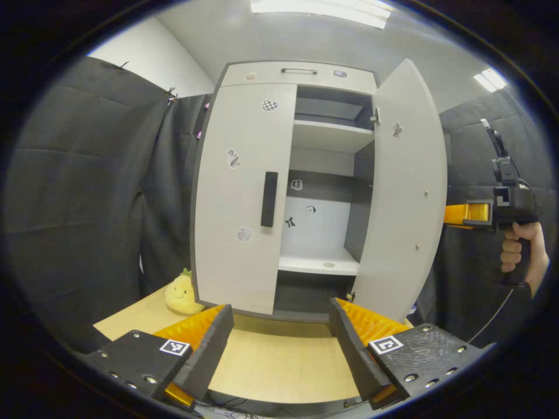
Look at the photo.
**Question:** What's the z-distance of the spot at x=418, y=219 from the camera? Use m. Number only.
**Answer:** 0.259

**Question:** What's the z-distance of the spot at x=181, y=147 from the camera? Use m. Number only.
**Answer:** 0.975

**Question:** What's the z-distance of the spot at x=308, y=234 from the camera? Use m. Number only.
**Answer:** 0.769

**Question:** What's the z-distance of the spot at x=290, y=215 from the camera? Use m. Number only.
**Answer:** 0.766

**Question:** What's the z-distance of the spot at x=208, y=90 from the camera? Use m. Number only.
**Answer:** 1.920

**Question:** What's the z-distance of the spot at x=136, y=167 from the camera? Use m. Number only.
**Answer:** 0.853

